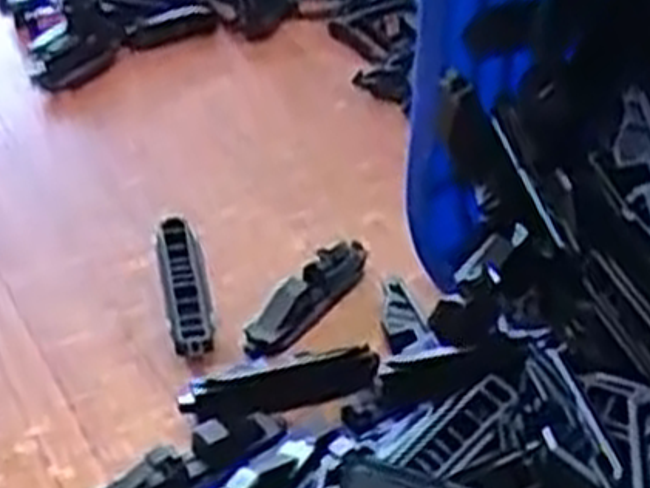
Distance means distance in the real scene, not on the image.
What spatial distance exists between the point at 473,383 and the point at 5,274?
0.227 meters

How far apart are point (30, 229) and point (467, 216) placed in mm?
203

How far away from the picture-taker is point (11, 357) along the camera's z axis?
0.504 m

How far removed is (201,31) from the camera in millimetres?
734

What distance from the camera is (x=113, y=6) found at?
2.296 ft

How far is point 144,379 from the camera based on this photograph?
49.6 cm

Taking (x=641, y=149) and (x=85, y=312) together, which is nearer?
(x=641, y=149)

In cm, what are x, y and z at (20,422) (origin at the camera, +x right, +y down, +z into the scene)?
(-12.0, 7.0, 47.6)

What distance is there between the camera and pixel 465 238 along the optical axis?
20.67 inches

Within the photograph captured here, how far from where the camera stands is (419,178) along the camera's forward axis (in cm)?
51.4

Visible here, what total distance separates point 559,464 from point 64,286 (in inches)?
10.12

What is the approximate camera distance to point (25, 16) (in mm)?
742

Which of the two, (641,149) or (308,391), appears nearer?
(641,149)

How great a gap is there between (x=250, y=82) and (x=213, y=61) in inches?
1.39

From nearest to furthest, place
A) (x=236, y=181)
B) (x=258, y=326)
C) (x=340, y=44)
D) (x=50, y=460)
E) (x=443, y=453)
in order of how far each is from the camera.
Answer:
(x=443, y=453) < (x=50, y=460) < (x=258, y=326) < (x=236, y=181) < (x=340, y=44)

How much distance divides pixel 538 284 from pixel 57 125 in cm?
29.8

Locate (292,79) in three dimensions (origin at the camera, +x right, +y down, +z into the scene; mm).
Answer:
(-18, -93, 692)

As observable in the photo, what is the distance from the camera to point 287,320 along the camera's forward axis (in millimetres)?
519

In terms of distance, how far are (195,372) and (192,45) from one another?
0.946 ft

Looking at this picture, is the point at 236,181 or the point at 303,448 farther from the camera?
the point at 236,181

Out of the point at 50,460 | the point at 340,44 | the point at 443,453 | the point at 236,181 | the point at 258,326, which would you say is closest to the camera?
the point at 443,453

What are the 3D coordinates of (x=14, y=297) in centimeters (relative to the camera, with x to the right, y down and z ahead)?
(-13.7, 2.3, 53.2)

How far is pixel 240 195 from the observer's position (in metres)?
0.605
